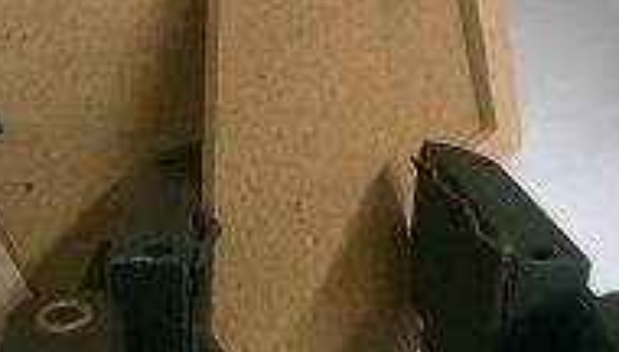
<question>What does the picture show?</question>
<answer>Two dark gripper jaws are on either side of a brown, wood-like board with angled edges.</answer>
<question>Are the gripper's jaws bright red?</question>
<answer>No, they're dark grey or black.</answer>
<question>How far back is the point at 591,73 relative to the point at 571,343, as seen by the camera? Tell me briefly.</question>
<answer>Roughly 144 millimeters.</answer>
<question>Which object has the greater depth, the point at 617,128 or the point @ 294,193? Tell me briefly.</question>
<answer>The farther one is the point at 617,128.</answer>
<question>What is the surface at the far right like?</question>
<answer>Plain and pale grey.</answer>
